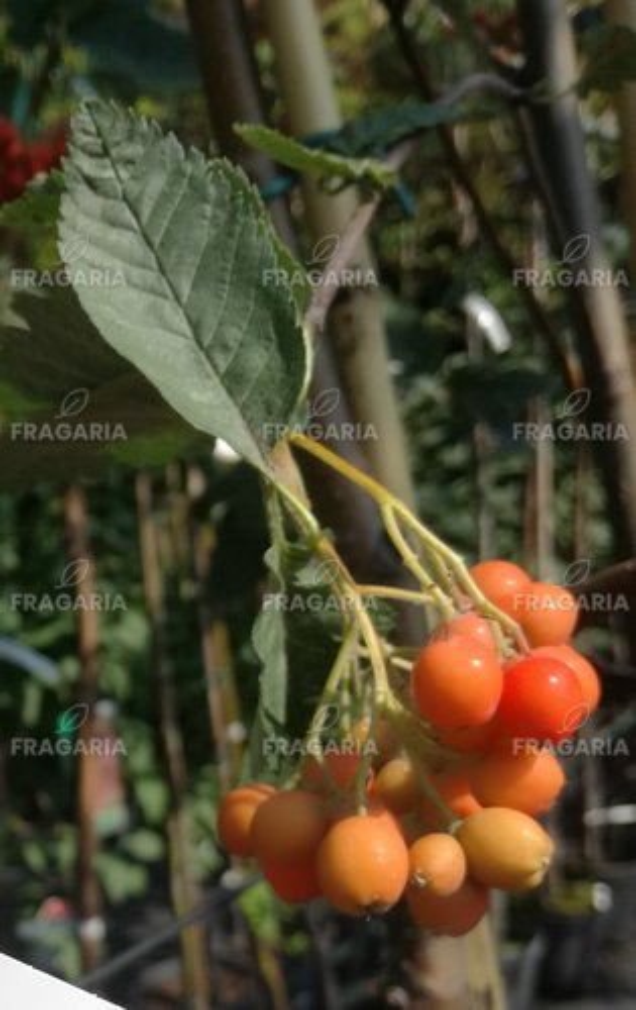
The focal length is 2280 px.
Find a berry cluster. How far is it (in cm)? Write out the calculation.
Location: (437, 772)
Opposite edges: (291, 901), (574, 627)
Span in pixels = sqrt((574 - 291)**2 + (901 - 627)**2) = 394 px
Real span ~ 5.0 cm
Depth = focal length * real span / span in pixels = 2280 * 5.0 / 394 = 28.9 cm
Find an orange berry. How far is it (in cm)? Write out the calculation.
Location: (362, 863)
Opposite edges: (354, 914), (372, 811)
Span in pixels = sqrt((372 - 354)**2 + (914 - 811)**2) = 105 px
Real span ~ 1.3 cm
Depth = focal length * real span / span in pixels = 2280 * 1.3 / 105 = 28.2 cm
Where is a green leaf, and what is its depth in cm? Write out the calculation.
Location: (186, 277)
Opposite edges: (85, 108), (275, 439)
Span in pixels = sqrt((275 - 85)**2 + (439 - 108)**2) = 382 px
Real span ~ 4.9 cm
Depth = focal length * real span / span in pixels = 2280 * 4.9 / 382 = 29.2 cm
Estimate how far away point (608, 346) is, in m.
0.366
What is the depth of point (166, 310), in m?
0.291
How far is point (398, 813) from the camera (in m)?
0.301
